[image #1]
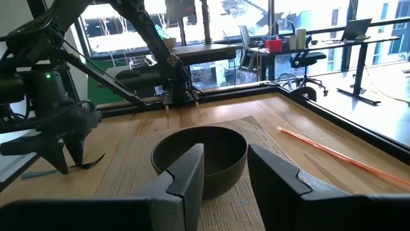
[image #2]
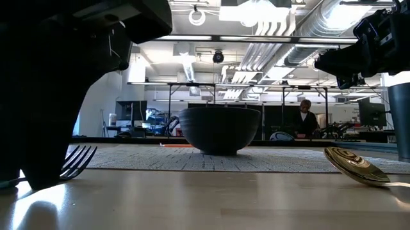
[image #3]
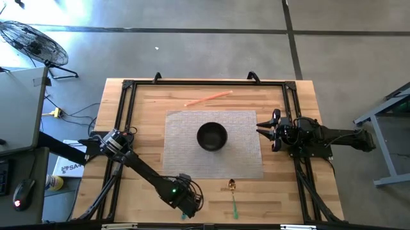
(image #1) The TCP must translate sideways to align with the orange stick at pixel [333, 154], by 0.23 m to the right.
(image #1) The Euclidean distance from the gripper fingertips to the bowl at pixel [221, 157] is 0.27 m.
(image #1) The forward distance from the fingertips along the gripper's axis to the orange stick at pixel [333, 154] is 0.25 m.
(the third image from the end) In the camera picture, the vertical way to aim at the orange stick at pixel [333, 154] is down.
